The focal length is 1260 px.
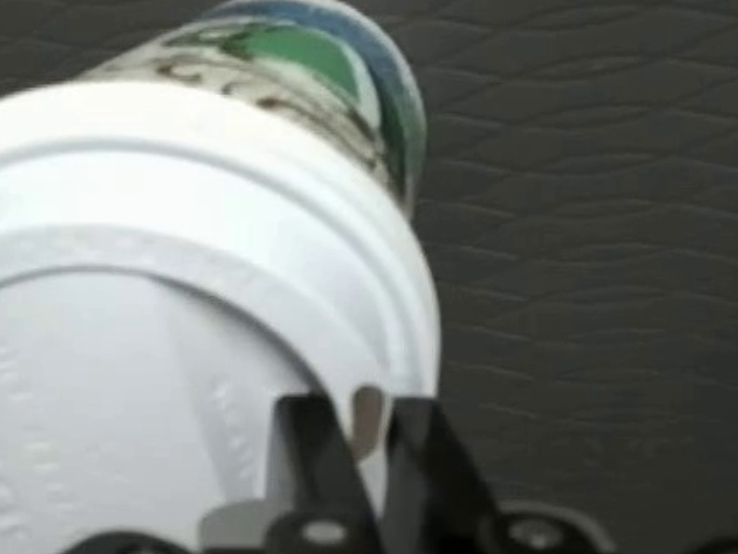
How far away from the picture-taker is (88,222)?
15.6 centimetres

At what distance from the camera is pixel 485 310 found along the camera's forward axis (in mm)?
298

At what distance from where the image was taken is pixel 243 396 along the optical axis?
16.7 cm

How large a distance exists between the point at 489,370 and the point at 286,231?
0.148 metres

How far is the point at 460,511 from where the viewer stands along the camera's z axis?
0.457 ft

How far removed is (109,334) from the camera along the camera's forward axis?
16.2 cm

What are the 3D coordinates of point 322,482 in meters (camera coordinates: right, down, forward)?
(-0.005, 0.023, 0.143)

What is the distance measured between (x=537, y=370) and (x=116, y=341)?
0.515ft

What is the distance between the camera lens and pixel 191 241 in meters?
0.157

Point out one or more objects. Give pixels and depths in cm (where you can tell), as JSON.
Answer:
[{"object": "lid", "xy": [81, 379], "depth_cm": 16.5}, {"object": "cup", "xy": [296, 81]}]

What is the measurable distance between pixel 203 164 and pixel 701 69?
5.43 inches

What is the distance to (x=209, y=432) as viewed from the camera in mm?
168

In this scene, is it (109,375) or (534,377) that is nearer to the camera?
(109,375)

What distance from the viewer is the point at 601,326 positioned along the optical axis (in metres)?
0.295

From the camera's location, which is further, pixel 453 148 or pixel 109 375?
pixel 453 148

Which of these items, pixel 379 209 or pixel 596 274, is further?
pixel 596 274

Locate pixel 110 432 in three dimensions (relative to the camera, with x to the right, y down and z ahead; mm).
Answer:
(-35, 21, 168)

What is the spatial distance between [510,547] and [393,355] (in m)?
0.049
